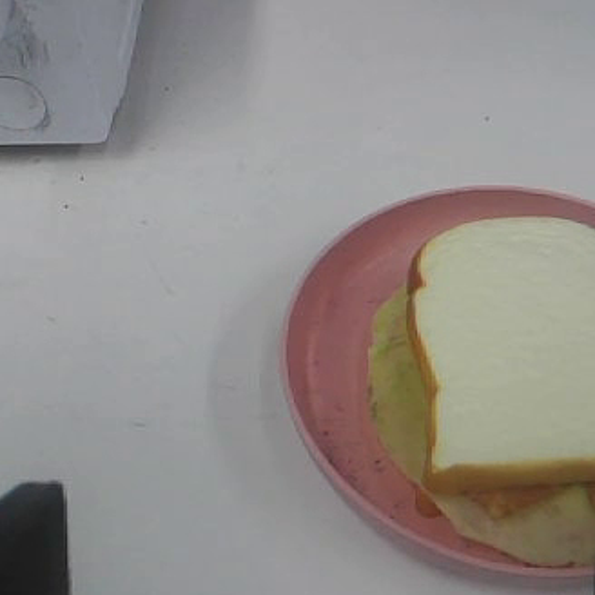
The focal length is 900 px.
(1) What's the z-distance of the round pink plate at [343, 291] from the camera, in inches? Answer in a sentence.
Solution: The picture puts the round pink plate at [343, 291] at a depth of 18 inches.
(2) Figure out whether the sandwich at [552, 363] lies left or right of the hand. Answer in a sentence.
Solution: The sandwich at [552, 363] lies to the gripper's right.
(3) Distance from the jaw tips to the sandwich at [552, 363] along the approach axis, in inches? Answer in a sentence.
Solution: The remaining forward travel before the fingers are even with the sandwich at [552, 363] is 9 inches.
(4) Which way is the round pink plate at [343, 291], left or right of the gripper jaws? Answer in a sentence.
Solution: In this image, the round pink plate at [343, 291] sits on the gripper's right.
